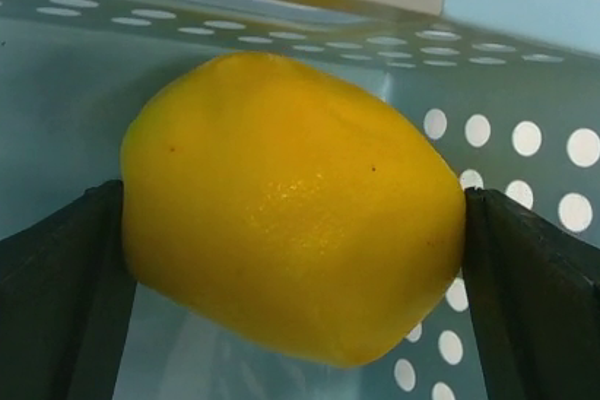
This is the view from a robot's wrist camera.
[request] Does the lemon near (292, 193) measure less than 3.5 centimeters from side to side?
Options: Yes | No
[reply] No
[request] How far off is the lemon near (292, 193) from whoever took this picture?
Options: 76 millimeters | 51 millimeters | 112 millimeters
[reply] 112 millimeters
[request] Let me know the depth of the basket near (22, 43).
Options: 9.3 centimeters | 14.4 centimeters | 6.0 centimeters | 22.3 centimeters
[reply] 14.4 centimeters
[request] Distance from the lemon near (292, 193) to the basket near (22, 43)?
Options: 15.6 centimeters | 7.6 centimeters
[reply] 7.6 centimeters
